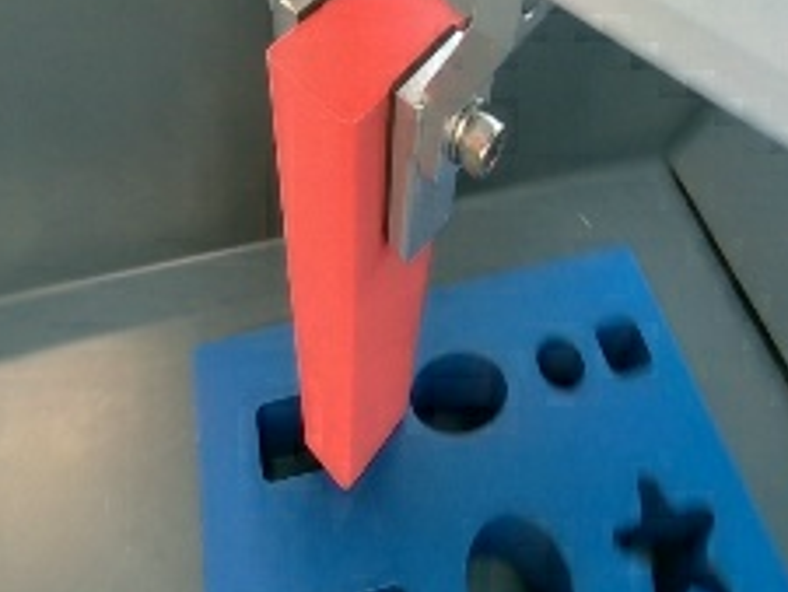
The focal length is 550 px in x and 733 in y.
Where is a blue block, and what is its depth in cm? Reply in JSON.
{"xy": [558, 534], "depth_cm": 22.4}
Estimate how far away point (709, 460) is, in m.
0.237
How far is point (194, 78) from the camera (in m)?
0.295
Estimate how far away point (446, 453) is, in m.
0.239
